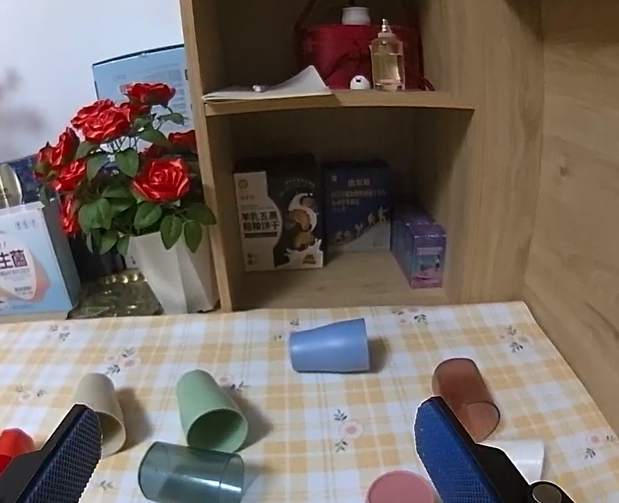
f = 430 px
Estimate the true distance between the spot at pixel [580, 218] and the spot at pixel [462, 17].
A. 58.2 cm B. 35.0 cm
B. 35.0 cm
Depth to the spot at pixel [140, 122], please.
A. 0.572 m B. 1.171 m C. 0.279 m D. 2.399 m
A. 0.572 m
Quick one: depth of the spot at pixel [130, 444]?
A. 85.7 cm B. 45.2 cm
B. 45.2 cm
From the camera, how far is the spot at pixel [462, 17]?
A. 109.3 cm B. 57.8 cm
B. 57.8 cm
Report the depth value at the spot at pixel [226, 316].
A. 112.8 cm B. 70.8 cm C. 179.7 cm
B. 70.8 cm
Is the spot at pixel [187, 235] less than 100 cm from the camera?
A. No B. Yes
B. Yes
